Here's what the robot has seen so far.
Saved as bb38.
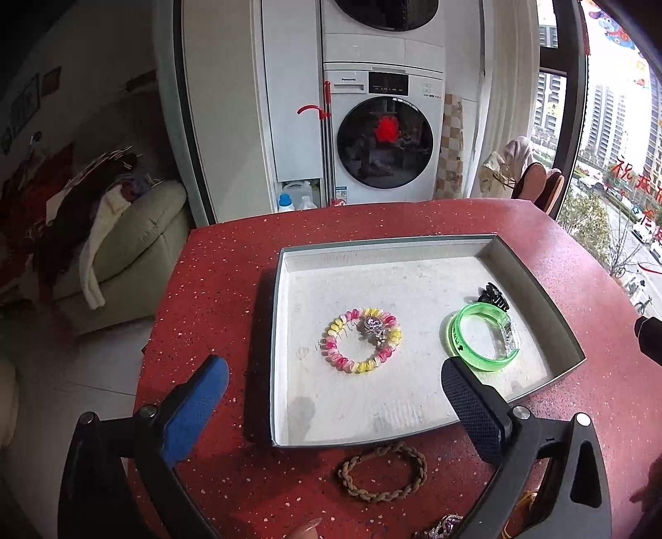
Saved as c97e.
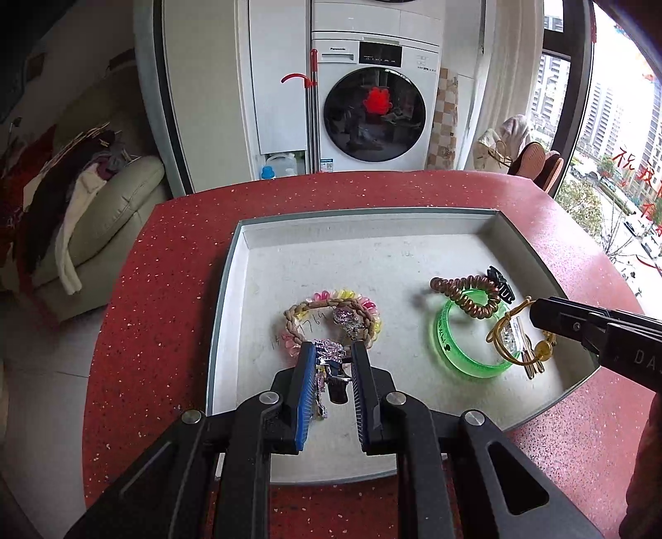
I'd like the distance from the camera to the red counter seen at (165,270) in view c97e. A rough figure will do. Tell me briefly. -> Its depth is about 9 inches.
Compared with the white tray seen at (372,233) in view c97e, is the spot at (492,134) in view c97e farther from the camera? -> yes
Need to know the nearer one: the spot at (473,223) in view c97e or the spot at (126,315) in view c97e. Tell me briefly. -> the spot at (126,315) in view c97e
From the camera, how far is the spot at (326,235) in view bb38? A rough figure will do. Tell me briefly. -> About 13 inches.
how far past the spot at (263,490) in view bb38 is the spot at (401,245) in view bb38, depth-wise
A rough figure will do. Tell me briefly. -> Approximately 6 inches.
